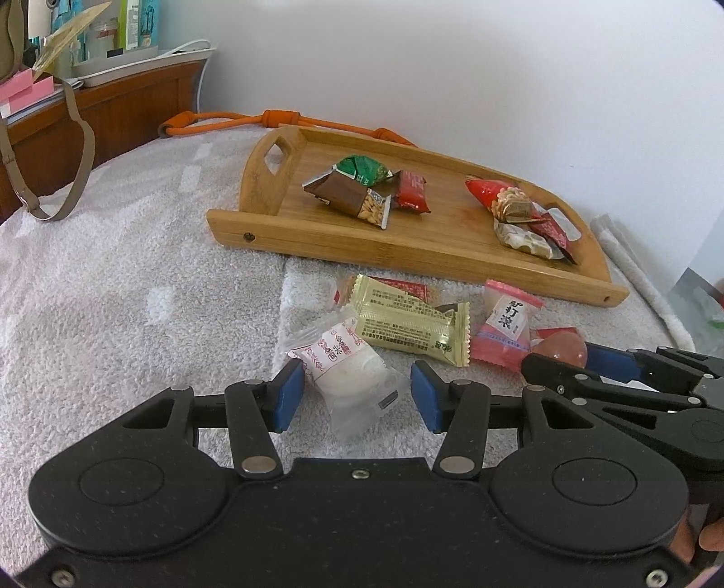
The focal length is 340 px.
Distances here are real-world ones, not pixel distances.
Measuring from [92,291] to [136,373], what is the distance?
0.083 metres

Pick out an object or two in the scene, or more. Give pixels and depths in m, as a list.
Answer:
- gold packet (407,324): 0.186 m
- white wrapped snack (351,376): 0.146 m
- grey towel (113,294): 0.180 m

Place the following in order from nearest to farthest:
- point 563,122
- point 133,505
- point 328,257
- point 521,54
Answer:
point 133,505 < point 328,257 < point 521,54 < point 563,122

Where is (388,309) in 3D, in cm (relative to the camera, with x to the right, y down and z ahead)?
(1.6, 1.3, 19.1)

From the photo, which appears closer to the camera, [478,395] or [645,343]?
[478,395]

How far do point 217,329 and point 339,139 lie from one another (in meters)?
0.313

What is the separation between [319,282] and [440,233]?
123 millimetres

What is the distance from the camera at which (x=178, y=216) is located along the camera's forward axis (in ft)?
0.812

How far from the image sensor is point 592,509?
0.039m

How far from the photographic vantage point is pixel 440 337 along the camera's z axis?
0.188 metres

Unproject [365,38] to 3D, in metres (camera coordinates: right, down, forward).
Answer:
(0.007, -0.403, 0.442)

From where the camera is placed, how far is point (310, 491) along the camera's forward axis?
5.2 cm

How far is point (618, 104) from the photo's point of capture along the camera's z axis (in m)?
0.354

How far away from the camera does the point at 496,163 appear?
49.7cm

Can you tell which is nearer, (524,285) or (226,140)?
(524,285)

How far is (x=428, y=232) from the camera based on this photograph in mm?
280

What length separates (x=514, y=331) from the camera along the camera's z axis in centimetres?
18.9

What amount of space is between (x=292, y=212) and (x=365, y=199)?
0.203 ft
